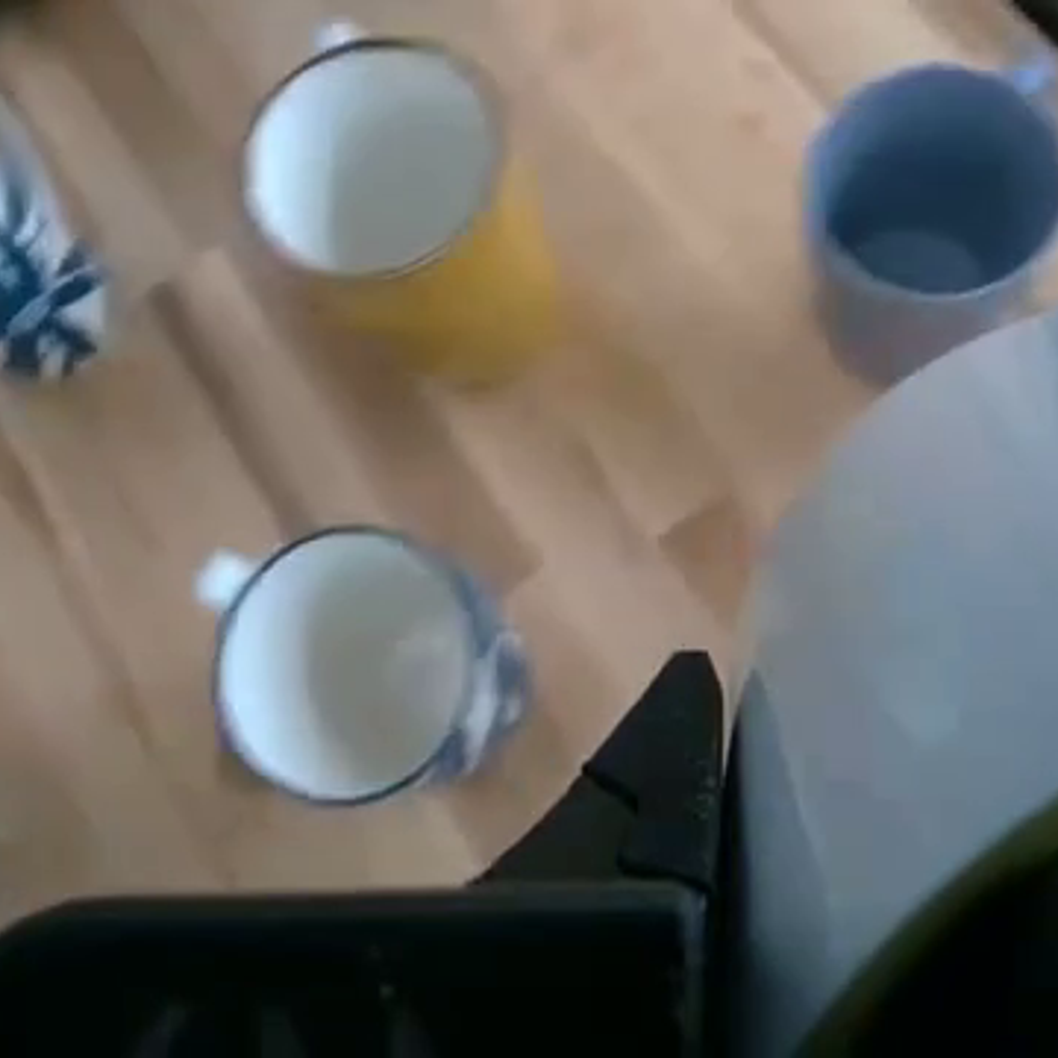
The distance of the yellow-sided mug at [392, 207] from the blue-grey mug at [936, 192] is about 20 centimeters.
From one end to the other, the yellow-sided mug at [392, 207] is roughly 13 centimeters.
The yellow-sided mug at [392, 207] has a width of 8 centimeters.
